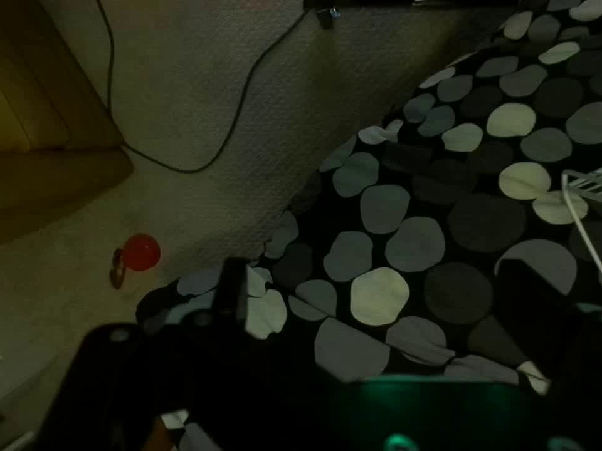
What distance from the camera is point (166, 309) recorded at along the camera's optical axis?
832 mm

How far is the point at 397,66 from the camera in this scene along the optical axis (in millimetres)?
1227

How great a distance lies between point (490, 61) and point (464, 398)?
66.8 centimetres

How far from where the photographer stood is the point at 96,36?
1319 millimetres

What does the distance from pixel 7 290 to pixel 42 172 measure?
2.597ft

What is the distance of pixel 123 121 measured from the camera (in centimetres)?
136.3

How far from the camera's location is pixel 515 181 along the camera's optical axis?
0.572 metres

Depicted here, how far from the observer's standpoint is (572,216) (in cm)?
54.0

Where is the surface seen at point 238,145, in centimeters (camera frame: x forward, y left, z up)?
(132.9, 18.2, 23.4)

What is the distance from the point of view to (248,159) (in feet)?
4.377

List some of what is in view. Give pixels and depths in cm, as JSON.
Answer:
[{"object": "floor", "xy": [204, 213], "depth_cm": 138.9}]

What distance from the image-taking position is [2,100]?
0.978 meters

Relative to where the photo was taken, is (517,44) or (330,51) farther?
(330,51)

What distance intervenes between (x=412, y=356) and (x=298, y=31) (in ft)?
3.170

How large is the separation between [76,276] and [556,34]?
1.459 meters

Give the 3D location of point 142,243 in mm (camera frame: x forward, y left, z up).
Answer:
(1425, 497, -58)

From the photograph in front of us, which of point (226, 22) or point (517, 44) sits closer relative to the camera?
point (517, 44)
